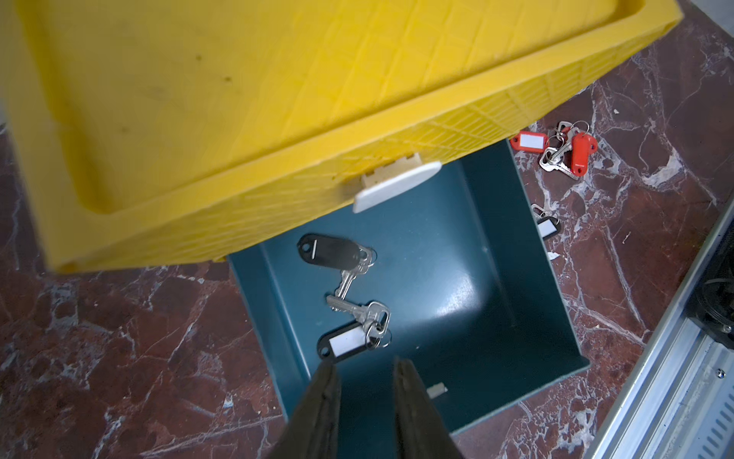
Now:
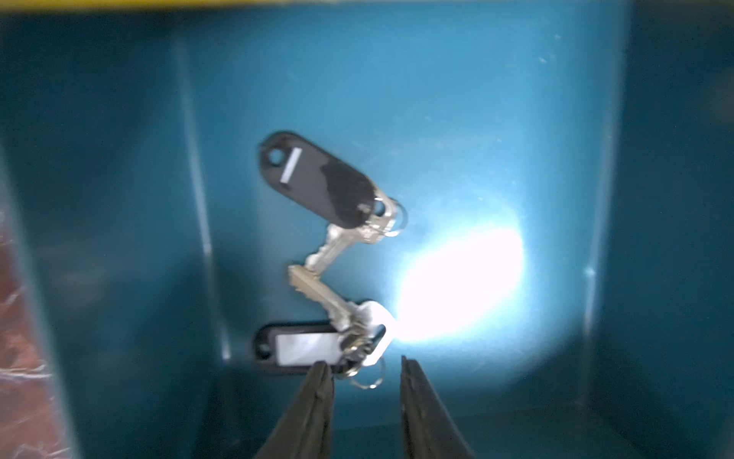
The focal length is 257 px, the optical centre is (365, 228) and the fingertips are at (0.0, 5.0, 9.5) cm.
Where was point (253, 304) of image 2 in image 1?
[311, 330]
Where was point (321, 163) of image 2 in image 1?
[329, 243]
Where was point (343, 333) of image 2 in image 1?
[364, 324]
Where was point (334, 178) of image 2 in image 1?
[337, 248]
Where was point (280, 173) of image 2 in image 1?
[310, 254]
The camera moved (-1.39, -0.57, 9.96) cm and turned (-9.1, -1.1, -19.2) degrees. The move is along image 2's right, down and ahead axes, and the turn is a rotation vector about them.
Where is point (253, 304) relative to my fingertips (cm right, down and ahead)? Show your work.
In image 1: (311, 330)
Lens distortion: small, but non-square pixels can throw off triangulation
Estimated depth ≈ 11.5 cm
Right of the camera ≈ -5.0 cm
Down from the camera ≈ 3.2 cm
From the fingertips = (right, down, depth) - fingertips = (-5.0, 3.2, 11.5) - (0.0, 5.0, 9.5) = (-5.0, -1.8, 2.0) cm
Between the fingers? no
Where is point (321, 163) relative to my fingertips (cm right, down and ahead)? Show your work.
In image 1: (329, 243)
Lens distortion: small, but non-square pixels can throw off triangulation
Estimated depth ≈ 10.6 cm
Right of the camera ≈ -1.8 cm
Down from the camera ≈ -2.5 cm
From the fingertips = (right, down, depth) - fingertips = (-1.8, -2.5, 10.6) - (0.0, 5.0, 9.5) = (-1.8, -7.5, 1.1) cm
Between the fingers? no
